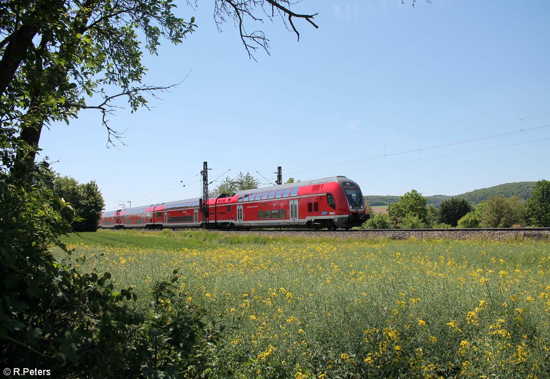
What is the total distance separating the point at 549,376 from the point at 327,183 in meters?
21.1

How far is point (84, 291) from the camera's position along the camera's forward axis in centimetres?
297

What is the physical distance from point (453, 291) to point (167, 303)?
12.6ft

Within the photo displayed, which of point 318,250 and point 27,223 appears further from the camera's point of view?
point 318,250

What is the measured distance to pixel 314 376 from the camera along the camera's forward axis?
362 centimetres

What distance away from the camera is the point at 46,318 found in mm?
2674

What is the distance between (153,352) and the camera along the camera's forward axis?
308 cm

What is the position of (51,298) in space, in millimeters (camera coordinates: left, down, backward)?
(1647, 801, -2764)

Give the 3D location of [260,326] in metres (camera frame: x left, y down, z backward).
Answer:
(0.18, 1.66, -4.57)

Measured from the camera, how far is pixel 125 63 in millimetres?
5766

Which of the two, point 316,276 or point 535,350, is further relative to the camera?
point 316,276

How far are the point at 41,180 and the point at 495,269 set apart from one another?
351 inches

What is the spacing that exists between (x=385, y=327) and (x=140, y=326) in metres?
2.51

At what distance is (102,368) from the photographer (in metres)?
2.95

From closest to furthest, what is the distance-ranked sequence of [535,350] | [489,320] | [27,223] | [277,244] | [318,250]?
[27,223] < [535,350] < [489,320] < [318,250] < [277,244]

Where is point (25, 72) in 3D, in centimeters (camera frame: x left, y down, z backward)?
(210, -99, -316)

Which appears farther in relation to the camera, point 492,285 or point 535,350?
point 492,285

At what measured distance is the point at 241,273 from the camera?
25.7 feet

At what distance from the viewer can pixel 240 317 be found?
15.0 ft

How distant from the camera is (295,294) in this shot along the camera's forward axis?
224 inches

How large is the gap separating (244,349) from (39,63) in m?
3.42

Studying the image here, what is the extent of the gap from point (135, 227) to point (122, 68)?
54996 millimetres

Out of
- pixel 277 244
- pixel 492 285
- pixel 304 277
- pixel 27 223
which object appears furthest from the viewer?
pixel 277 244
